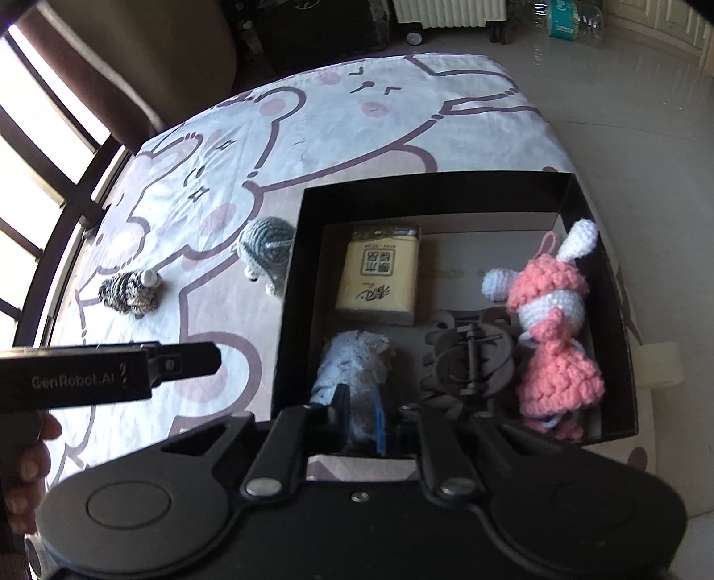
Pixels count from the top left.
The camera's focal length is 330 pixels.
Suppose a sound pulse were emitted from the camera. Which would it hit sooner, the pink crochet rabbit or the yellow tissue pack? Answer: the pink crochet rabbit
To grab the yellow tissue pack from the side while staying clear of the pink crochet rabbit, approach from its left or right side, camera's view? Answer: left
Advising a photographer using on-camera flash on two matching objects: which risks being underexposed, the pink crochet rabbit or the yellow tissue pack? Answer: the yellow tissue pack
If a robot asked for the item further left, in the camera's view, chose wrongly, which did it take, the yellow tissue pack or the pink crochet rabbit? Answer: the pink crochet rabbit
